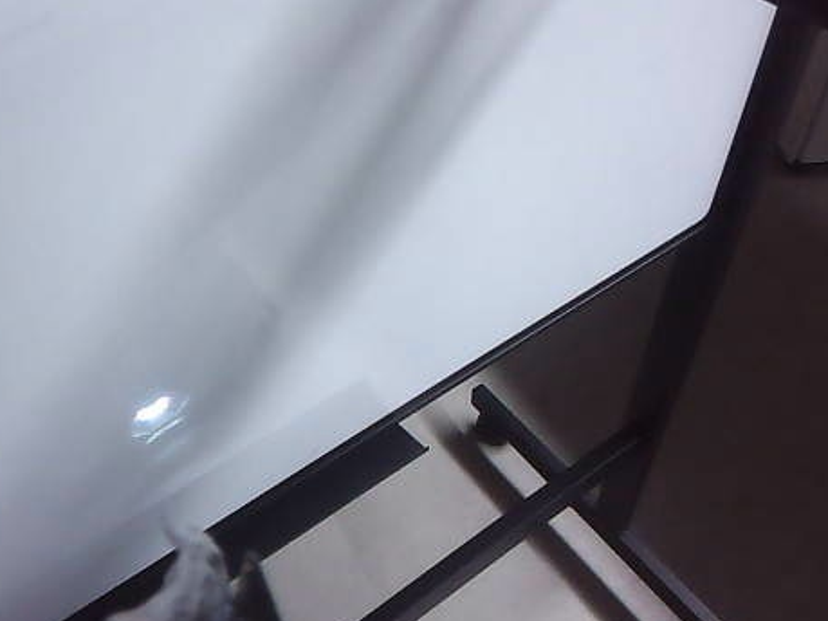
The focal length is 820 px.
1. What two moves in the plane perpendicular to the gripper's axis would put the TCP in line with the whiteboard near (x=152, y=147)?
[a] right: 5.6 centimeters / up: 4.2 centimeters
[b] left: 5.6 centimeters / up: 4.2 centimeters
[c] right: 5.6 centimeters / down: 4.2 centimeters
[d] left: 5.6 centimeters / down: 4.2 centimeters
[d] left: 5.6 centimeters / down: 4.2 centimeters
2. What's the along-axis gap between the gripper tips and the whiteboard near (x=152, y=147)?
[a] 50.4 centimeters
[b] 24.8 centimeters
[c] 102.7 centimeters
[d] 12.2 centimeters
[b] 24.8 centimeters
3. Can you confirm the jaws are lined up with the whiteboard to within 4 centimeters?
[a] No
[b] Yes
[a] No
